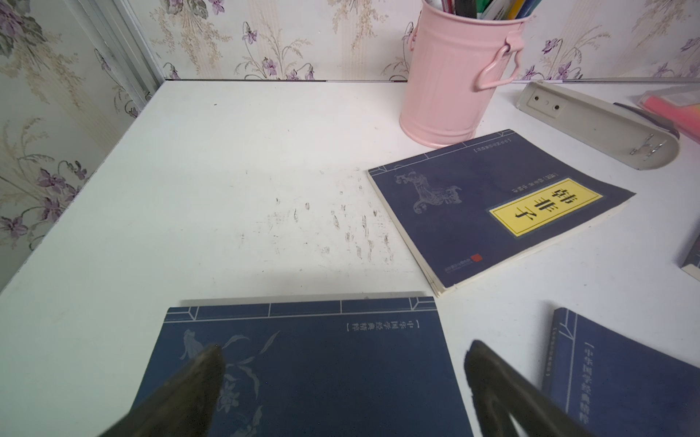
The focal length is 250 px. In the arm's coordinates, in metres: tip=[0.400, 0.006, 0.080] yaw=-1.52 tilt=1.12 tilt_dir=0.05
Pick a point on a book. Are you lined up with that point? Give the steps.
Book: pixel (321, 378)
Where the gripper would land, going straight down: (348, 376)
Gap right in the picture ≈ -0.016 m
Gap up in the picture ≈ -0.001 m
Picture right, in the arm's axes = (cos(yaw), sin(yaw)) = (cos(-1.52), sin(-1.52)) = (0.051, -0.999)
Picture up, in the arm's axes = (-sin(yaw), cos(yaw)) = (0.999, 0.051)
Move = gap right · picture right + gap up · picture up = -0.016 · (0.051, -0.999) + (-0.001) · (0.999, 0.051) = (-0.002, 0.016) m
New position = tip + move = (0.400, 0.006) + (-0.002, 0.016) = (0.398, 0.022) m
Length of the move = √((-0.002)² + 0.016²) = 0.016 m
Lined up (within 0.02 m)? 0.016 < 0.02, so yes
